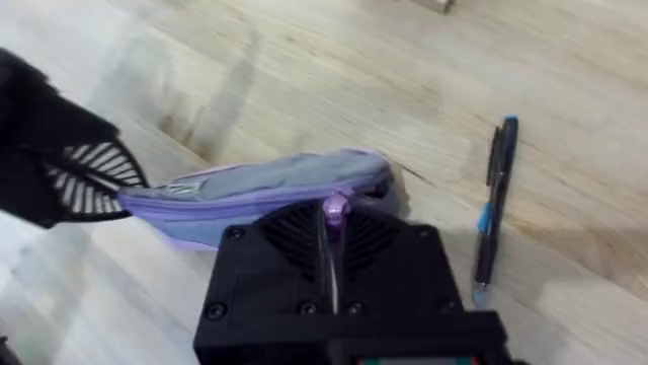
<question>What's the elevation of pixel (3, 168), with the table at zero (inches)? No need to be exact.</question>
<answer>6</answer>
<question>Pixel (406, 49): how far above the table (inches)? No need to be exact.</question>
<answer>0</answer>
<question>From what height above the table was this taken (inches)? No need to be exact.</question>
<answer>12</answer>
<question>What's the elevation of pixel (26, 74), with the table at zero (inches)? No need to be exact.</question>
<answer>6</answer>
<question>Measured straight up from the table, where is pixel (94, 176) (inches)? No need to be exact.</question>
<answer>4</answer>
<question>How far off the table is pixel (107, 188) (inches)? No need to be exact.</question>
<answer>4</answer>
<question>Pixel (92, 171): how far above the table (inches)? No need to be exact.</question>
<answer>4</answer>
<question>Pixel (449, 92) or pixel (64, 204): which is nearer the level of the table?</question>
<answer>pixel (449, 92)</answer>
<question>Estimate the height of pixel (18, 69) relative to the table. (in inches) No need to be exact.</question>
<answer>6</answer>
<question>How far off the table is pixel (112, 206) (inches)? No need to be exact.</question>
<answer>3</answer>
